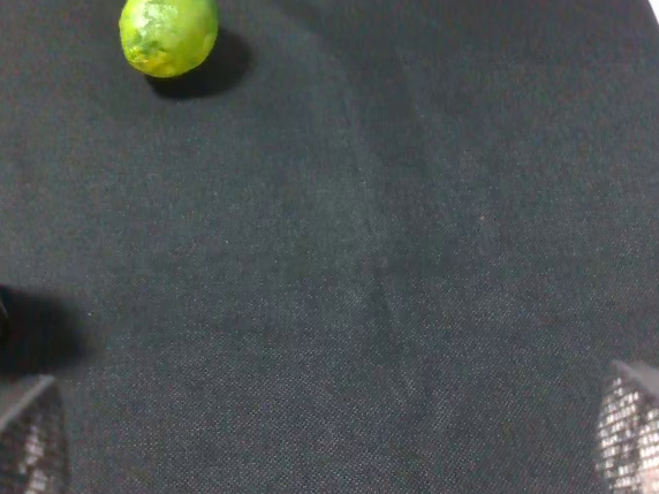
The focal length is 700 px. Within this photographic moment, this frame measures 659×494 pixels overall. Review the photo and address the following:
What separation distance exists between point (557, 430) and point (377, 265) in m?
0.14

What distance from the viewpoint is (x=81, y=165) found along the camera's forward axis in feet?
1.49

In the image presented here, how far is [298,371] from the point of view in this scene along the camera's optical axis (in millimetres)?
391

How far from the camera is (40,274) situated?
1.337 feet

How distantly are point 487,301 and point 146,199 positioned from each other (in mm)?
222

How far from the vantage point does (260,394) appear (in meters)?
0.38

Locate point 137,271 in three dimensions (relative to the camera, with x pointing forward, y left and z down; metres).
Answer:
(0.416, 0.114, 0.014)

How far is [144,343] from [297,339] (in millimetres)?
85

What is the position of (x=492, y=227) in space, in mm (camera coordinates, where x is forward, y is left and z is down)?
(462, -107, -13)

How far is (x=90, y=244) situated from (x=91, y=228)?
12 mm

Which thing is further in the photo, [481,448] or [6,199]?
[6,199]

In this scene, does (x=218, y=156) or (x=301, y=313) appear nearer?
(x=301, y=313)

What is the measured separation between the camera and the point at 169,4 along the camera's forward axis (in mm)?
469

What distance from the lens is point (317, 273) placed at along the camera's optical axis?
1.404 feet

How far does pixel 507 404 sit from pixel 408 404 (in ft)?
0.18

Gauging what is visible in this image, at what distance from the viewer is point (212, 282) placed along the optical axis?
0.42 m

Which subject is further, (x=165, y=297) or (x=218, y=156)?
(x=218, y=156)

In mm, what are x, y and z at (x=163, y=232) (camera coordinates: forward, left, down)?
(433, 103, -9)

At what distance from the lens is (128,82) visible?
19.74 inches

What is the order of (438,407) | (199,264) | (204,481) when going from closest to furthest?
(204,481) → (438,407) → (199,264)

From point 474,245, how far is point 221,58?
23.5cm

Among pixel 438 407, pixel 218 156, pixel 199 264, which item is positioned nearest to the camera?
pixel 438 407

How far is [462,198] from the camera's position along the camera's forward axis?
0.47 metres
